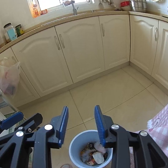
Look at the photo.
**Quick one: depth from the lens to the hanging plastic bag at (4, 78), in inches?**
I'd say 24.3 inches.

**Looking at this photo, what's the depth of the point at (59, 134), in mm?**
I'd say 72 millimetres.

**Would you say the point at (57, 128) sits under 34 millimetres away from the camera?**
No

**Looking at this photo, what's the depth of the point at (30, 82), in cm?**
The point at (30, 82) sits about 90.9 centimetres away.

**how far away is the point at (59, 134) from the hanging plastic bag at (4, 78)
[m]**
It comes to 0.856 metres.

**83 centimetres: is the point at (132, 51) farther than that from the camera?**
Yes

